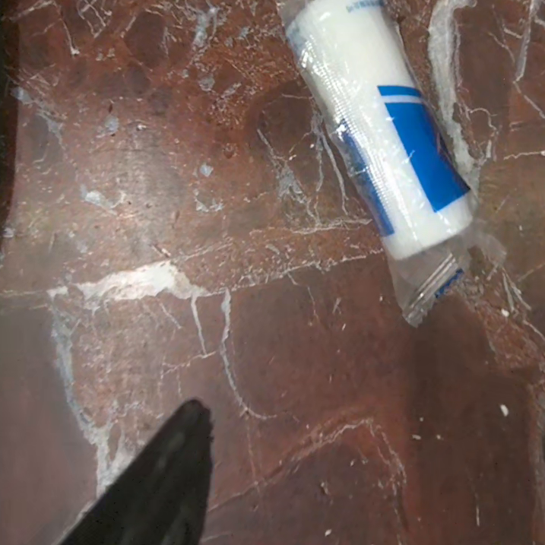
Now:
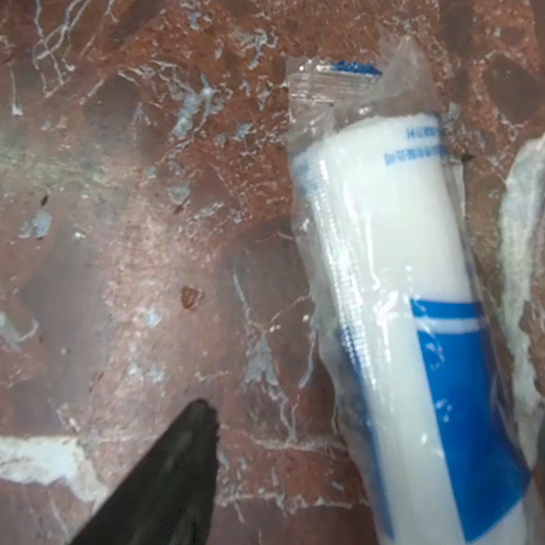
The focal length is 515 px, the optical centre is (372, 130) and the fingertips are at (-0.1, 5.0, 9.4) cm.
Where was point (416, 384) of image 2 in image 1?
[389, 135]
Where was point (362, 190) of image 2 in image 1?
[335, 31]
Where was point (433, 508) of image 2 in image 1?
[413, 207]
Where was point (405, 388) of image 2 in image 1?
[383, 140]
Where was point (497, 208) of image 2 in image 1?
[425, 48]
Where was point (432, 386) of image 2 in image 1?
[400, 134]
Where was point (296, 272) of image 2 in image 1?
[300, 119]
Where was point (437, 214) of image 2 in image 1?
[384, 39]
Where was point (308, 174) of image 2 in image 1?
[299, 33]
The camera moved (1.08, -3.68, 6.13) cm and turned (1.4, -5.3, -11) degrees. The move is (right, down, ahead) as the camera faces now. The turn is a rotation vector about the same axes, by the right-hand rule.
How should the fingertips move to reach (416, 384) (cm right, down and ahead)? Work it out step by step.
Same point in image 1: (389, 135)
Lens distortion: small
Corrected for the turn = (389, 135) rotated by (-1.4, 5.3, 11) degrees = (434, 155)
Disparity in y = 155 − 384 = -229 px
Pixels from centre = 155 − 130 = 25 px
Depth = (focal length × move down − pixels from centre × move ahead) ÷ disparity = (515 × (-3.68) − 25 × 6.13) ÷ (-229) = (-1895.2 − 153.25) ÷ (-229) = -2048.45 ÷ (-229) = 8.9 cm
Right of the camera ≈ 0.8 cm
Down from the camera ≈ 4.1 cm
From the fingertips = (right, down, depth) − fingertips = (0.8, 4.1, 8.9) − (-0.1, 5.0, 9.4) = (0.9, -0.9, -0.5) cm
Between the fingers? maybe
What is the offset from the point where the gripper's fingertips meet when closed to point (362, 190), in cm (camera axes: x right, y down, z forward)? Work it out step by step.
Same point in image 1: (335, 31)
Lens distortion: small, but non-square pixels can throw off triangulation
Estimated depth ≈ 10.1 cm
Right of the camera = (x − centre x) × depth ÷ focal length = (362 − 372) × 10.1 ÷ 515 = -0.2 cm
Down from the camera = (y − centre y) × depth ÷ focal length = (190 − 130) × 10.1 ÷ 515 = 1.2 cm
From the fingertips = (right, down, depth) − fingertips = (-0.2, 1.2, 10.1) − (-0.1, 5.0, 9.4) = (-0.1, -3.8, 0.7) cm
Between the fingers? no
